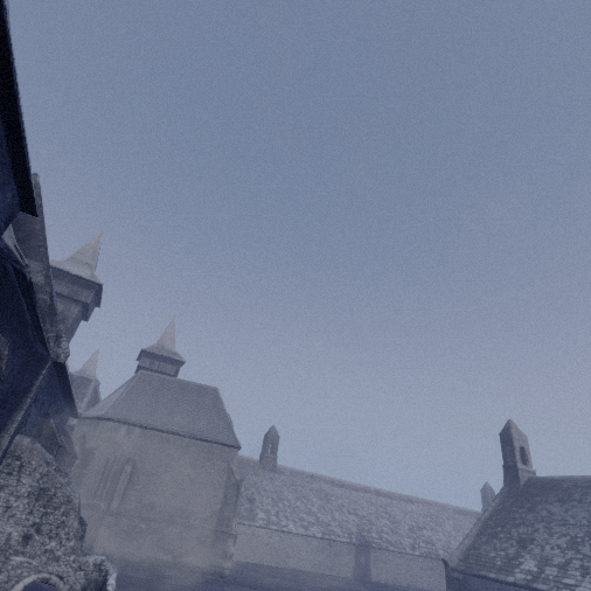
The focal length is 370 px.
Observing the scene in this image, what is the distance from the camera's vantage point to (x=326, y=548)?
39879 mm

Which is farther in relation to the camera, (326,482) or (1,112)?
(326,482)

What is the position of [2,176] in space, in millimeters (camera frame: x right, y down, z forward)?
(-4336, -1773, 5318)

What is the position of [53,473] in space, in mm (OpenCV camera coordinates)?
(-7468, 5400, 11774)

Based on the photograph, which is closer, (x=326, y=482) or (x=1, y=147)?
(x=1, y=147)

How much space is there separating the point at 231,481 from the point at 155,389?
9.55 metres

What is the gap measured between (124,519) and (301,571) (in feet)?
66.4

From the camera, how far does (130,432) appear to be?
27333 millimetres

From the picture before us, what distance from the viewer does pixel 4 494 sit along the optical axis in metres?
11.2

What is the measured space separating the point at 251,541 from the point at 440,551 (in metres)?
23.5

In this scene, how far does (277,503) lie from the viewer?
41.4m

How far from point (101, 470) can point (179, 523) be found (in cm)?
640

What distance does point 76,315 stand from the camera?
25523 mm

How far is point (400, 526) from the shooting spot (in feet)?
154

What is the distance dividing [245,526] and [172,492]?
1428 cm

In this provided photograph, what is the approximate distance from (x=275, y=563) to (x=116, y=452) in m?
20.6

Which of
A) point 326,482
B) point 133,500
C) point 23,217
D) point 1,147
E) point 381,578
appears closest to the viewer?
point 1,147

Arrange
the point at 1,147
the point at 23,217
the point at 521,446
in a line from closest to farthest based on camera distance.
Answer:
the point at 1,147 → the point at 23,217 → the point at 521,446

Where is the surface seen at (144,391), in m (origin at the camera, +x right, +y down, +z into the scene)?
(-12.22, 7.58, 30.47)

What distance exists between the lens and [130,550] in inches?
964

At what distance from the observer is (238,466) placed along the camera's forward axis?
43.9 meters

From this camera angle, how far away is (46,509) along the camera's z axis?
11.4 metres

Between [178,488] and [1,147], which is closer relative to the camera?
[1,147]
